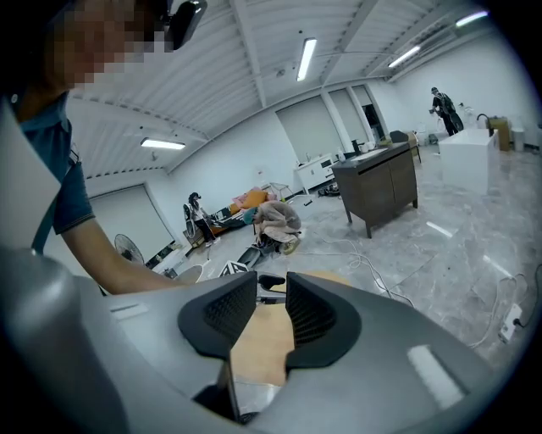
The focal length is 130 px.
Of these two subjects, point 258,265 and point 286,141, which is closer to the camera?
point 258,265

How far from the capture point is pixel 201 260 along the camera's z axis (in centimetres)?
268.0

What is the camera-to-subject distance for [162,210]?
10.639 ft

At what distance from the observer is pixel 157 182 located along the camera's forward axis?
331.3cm

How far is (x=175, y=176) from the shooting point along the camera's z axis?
3901mm

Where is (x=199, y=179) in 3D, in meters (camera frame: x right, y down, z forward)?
(-2.385, -1.150, 3.905)

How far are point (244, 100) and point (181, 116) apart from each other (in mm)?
1549

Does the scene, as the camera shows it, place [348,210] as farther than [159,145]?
No

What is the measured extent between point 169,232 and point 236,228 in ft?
7.259

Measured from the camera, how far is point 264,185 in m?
3.657

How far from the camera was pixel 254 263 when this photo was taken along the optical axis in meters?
1.668

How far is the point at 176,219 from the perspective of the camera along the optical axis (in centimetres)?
368.1

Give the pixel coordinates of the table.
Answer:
(262, 347)

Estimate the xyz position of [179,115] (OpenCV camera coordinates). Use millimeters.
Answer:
(-1846, -1990, 1906)

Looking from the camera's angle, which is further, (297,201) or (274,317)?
(297,201)

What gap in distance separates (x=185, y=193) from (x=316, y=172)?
14.176 ft

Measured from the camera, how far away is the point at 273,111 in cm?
321.0

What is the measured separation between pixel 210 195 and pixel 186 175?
1.141 metres
